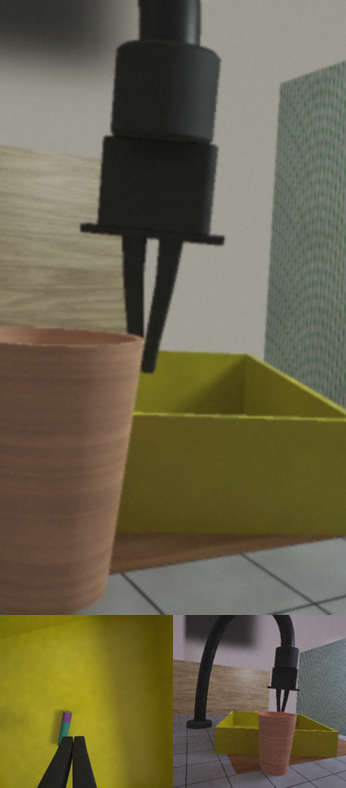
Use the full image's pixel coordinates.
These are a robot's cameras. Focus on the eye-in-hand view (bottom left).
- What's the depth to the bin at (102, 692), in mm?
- 155 mm
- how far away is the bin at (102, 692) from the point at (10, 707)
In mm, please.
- 111 mm
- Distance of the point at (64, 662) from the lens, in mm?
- 150 mm
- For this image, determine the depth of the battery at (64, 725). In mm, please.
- 154 mm
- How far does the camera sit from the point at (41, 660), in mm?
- 150 mm
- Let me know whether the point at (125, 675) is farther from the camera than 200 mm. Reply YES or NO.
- NO
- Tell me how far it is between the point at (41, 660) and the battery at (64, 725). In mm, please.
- 78 mm
